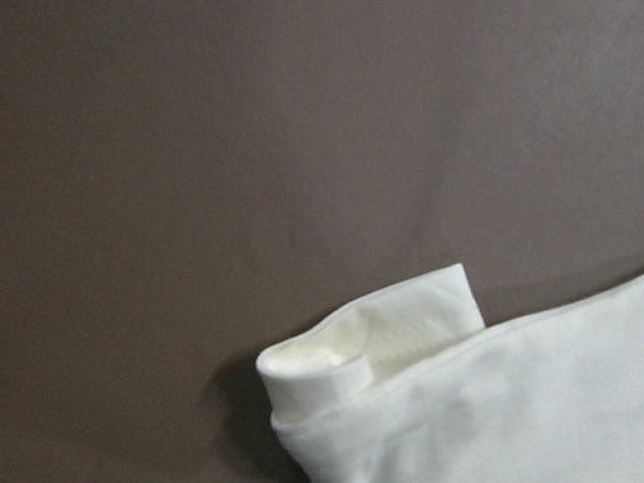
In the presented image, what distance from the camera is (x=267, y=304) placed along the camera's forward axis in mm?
160

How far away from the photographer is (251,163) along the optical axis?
0.520 ft

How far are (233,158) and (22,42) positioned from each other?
0.064 m

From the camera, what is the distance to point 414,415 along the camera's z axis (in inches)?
6.13

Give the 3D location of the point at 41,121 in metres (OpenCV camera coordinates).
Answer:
(-0.075, -0.032, 0.153)

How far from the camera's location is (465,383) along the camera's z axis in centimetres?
15.9

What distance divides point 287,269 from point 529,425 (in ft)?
0.267

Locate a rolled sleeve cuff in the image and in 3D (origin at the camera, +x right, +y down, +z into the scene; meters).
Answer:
(365,342), at (0.012, 0.028, 0.159)

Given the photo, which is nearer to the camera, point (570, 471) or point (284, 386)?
point (284, 386)

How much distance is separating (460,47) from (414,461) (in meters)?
0.117

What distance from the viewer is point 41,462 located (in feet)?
0.507

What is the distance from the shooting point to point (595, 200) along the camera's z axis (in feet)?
0.551

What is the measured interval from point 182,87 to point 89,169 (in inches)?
1.32

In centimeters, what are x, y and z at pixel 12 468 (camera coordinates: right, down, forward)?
(-8.3, 6.1, 15.4)

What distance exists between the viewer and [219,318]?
15.8 centimetres

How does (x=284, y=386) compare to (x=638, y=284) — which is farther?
(x=638, y=284)

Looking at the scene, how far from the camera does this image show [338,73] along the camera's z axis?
160mm
